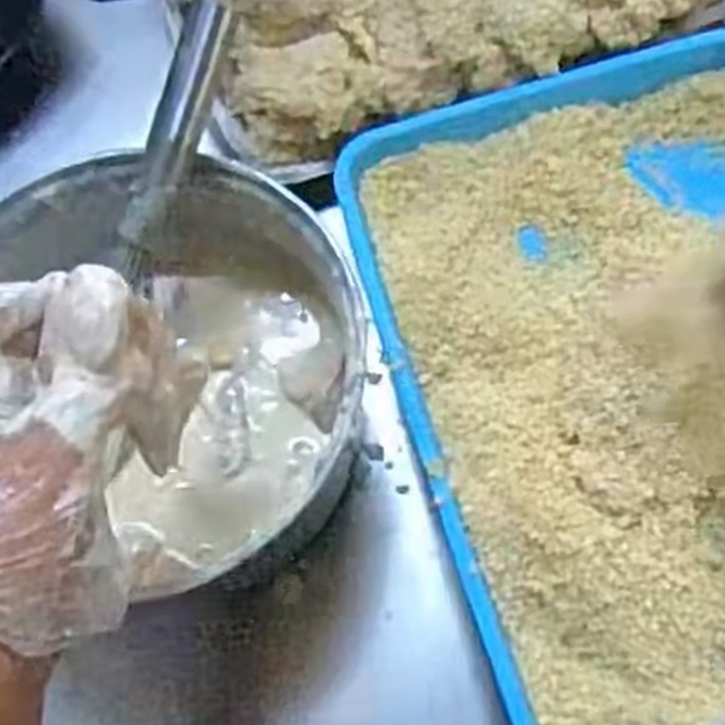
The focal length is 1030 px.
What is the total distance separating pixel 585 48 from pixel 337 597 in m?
0.378

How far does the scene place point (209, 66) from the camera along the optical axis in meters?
0.520

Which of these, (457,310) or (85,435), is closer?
(85,435)

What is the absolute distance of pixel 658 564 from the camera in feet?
1.837

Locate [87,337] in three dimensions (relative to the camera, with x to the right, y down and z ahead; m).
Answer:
(-0.100, -0.010, 0.390)

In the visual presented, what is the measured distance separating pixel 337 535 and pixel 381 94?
27.2 cm

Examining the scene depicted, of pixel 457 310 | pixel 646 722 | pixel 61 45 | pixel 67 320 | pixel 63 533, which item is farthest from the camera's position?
pixel 61 45

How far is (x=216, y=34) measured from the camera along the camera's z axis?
20.19 inches

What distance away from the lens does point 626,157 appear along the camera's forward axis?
0.669m

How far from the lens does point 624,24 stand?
0.648 m

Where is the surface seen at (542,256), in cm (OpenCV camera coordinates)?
(11.4, -6.7, 64.4)

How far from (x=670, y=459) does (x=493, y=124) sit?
245mm

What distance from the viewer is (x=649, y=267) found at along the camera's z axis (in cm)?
61.4

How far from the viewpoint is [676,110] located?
67.2 centimetres

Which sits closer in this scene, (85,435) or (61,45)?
(85,435)

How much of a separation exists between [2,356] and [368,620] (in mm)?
295

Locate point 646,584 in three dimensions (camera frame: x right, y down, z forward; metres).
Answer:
(0.155, 0.121, 0.555)

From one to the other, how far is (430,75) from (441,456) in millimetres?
246

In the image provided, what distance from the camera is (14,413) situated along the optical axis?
1.256ft

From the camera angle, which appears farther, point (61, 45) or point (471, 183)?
point (61, 45)

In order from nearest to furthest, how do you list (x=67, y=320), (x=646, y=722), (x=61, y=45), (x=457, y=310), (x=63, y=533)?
(x=63, y=533) < (x=67, y=320) < (x=646, y=722) < (x=457, y=310) < (x=61, y=45)

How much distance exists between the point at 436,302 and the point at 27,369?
278 millimetres

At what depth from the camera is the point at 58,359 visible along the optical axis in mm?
397
